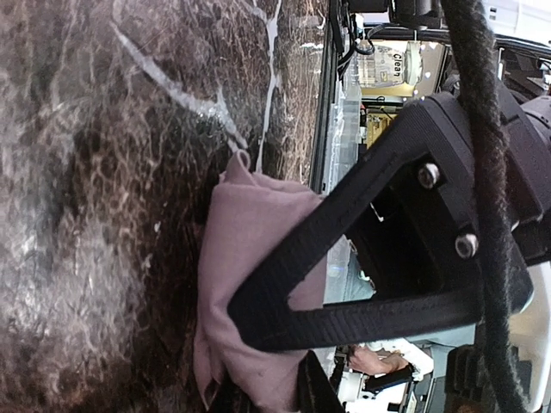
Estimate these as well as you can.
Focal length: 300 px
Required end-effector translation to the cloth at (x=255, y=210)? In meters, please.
left: 0.006 m, up: 0.054 m, forward: 0.010 m
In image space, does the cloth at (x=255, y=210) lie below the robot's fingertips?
no
